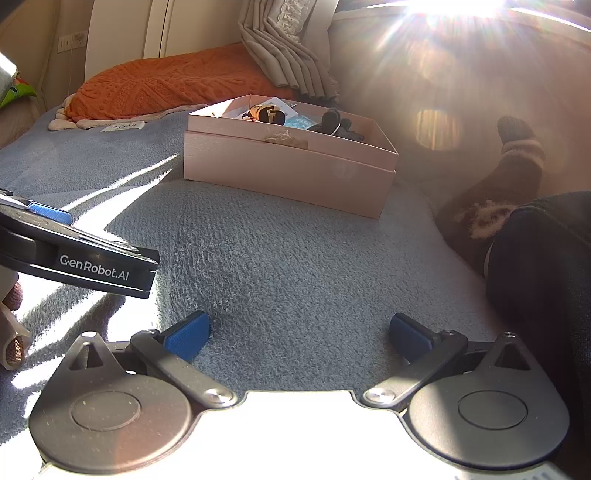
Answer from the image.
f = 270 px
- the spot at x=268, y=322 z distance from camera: 14.3 centimetres
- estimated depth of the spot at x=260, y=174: 24.6 centimetres
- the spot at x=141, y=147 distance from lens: 33.9 centimetres
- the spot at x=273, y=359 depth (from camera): 12.5 centimetres
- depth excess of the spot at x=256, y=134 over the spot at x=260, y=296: 6.9 centimetres
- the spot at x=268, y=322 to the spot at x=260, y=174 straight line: 14.9 centimetres
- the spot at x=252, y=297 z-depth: 15.5 centimetres
